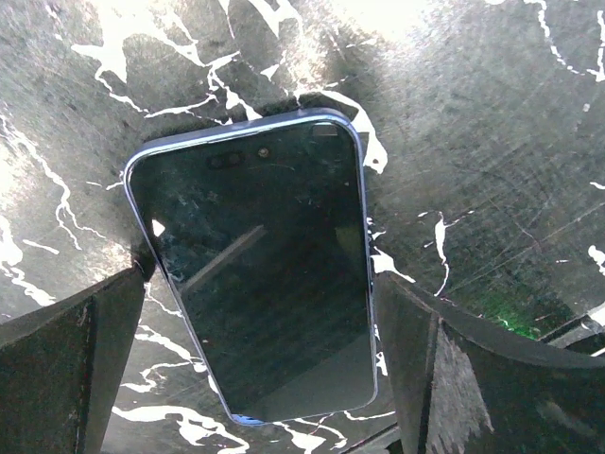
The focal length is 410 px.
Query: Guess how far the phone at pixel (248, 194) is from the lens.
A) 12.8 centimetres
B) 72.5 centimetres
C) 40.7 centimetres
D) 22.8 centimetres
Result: A
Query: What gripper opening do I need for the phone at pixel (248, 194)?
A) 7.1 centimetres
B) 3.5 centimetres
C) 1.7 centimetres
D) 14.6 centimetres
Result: A
